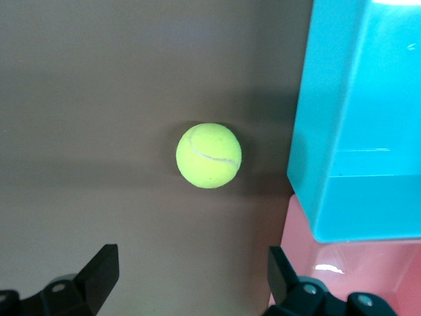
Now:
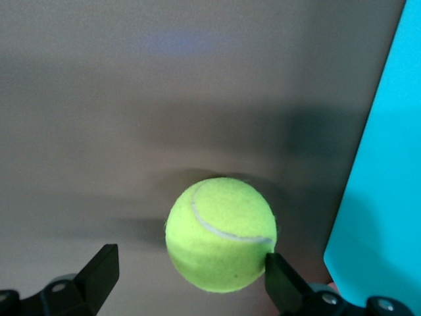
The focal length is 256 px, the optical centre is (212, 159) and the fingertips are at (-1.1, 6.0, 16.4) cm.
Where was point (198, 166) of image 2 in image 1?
[194, 120]
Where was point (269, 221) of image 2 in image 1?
[234, 151]
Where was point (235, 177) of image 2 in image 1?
[218, 123]
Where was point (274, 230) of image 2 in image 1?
[239, 157]
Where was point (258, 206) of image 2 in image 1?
[227, 142]
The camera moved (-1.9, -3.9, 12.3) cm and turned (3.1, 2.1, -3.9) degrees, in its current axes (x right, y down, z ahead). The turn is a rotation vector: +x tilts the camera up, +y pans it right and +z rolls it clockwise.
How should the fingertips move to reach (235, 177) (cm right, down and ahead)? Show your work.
Match in image 1: (218, 123)
Lens distortion: small
With the camera's turn undone = (218, 123) rotated by (-3.1, -2.1, 3.9) degrees = (211, 137)
Shift in y = 137 - 177 = -40 px
Pixels from centre = 137 - 159 = -22 px
Depth = (focal length · move down - pixels from centre · move ahead) / shift = (256 · (-3.9) - (-22) · 12.3) / (-40) = (-998.4 - (-270.6)) / (-40) = -727.8 / (-40) = 18.2 cm
Right of the camera = (x - centre x) · depth / focal length = (235 - 212) · 18.2 / 256 = 1.6 cm
Down from the camera = (y - centre y) · depth / focal length = (177 - 159) · 18.2 / 256 = 1.3 cm
Offset = (right, down, depth) - fingertips = (1.6, 1.3, 18.2) - (-1.1, 6.0, 16.4) = (2.7, -4.7, 1.8) cm
Would closing now pinch that exact spot? no
